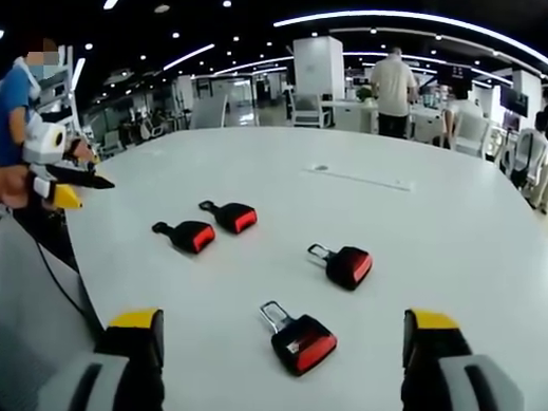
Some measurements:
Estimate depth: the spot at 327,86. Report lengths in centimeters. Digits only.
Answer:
436.3
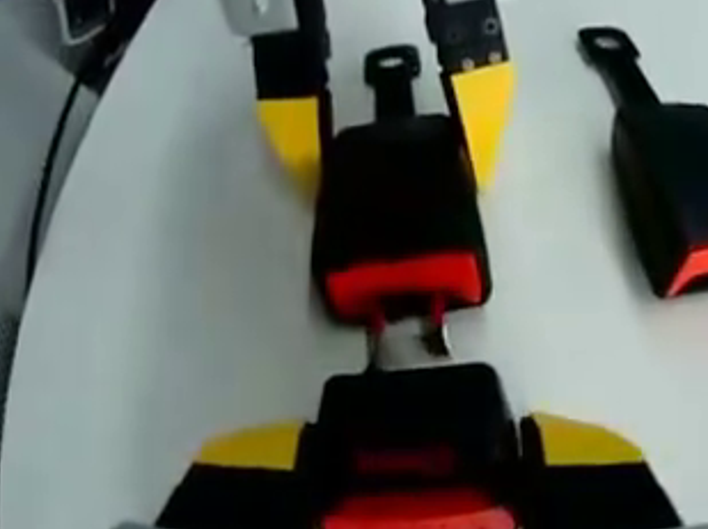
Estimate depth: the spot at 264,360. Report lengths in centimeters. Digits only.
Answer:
15.8
